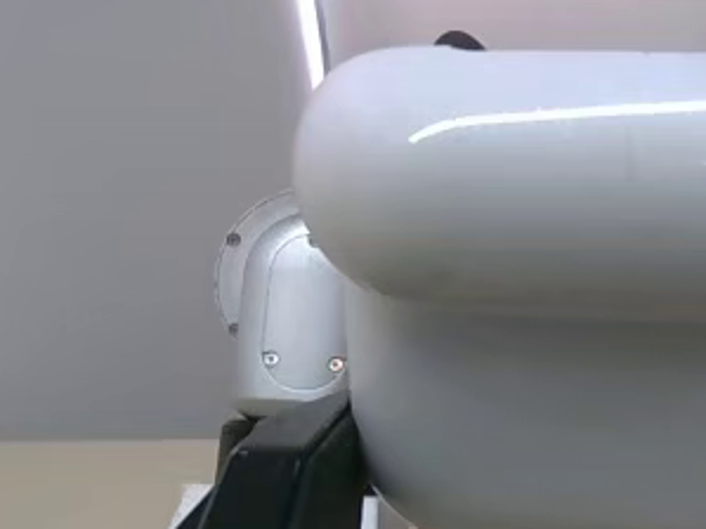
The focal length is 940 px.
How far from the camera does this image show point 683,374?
8.0cm

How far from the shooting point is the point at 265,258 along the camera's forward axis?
0.269 meters

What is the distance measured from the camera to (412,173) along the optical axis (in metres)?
0.073

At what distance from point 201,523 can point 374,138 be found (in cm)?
3.3

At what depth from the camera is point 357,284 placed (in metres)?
0.083

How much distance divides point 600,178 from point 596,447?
0.029 metres

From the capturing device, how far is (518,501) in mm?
89

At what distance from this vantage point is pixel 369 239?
0.251 feet

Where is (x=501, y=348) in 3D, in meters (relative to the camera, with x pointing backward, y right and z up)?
(-0.085, 0.014, -0.008)

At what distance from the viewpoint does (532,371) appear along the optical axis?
0.085 meters

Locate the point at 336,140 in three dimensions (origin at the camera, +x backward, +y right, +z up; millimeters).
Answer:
(-76, -1, 10)

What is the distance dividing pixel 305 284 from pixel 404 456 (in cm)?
17.5

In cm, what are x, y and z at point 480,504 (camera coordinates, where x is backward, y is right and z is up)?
(-9.1, 1.3, -2.4)

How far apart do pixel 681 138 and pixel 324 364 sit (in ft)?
0.652

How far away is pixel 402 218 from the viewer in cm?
7.4

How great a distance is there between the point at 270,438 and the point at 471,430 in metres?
0.019

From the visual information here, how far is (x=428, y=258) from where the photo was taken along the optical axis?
75 millimetres
